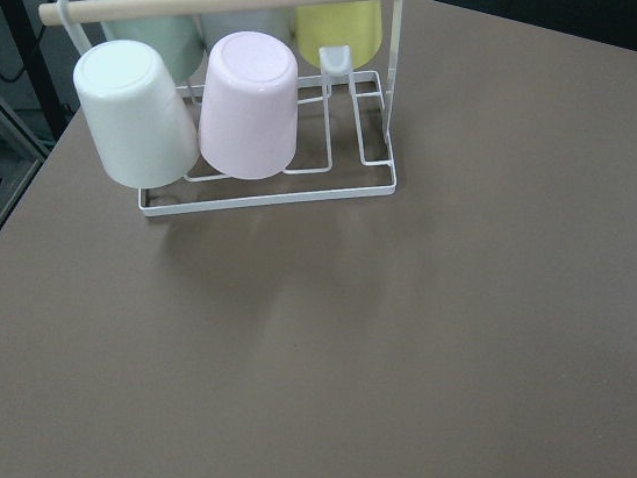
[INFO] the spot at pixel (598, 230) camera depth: 46.8 centimeters
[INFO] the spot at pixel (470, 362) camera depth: 42.5 centimeters
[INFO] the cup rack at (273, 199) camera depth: 48.1 centimeters
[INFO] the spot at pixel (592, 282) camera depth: 44.9 centimeters
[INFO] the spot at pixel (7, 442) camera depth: 41.1 centimeters
